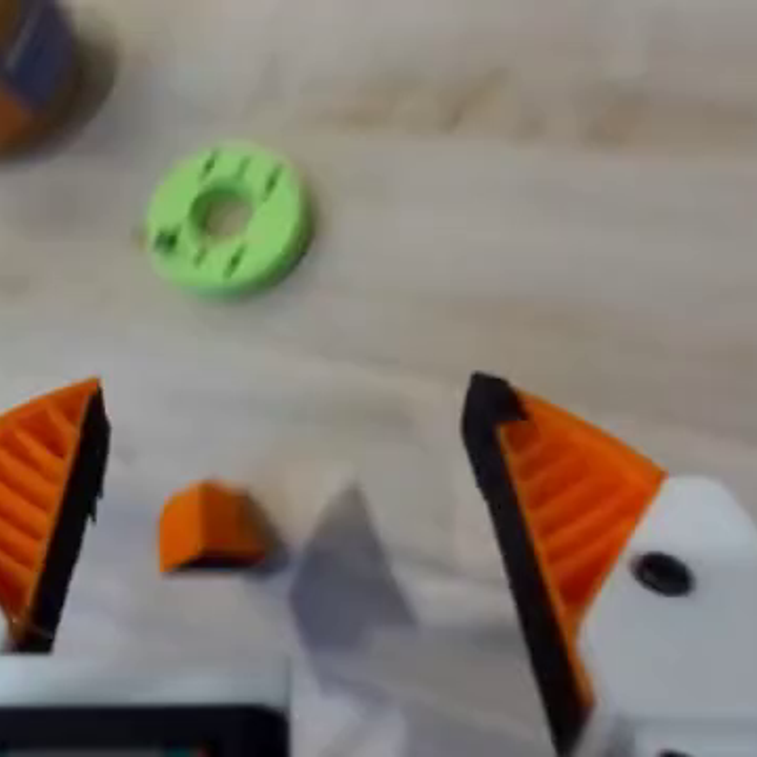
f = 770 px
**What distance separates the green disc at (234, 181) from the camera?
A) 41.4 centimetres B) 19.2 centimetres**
A) 41.4 centimetres

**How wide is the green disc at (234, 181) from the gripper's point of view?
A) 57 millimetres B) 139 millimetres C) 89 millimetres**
C) 89 millimetres

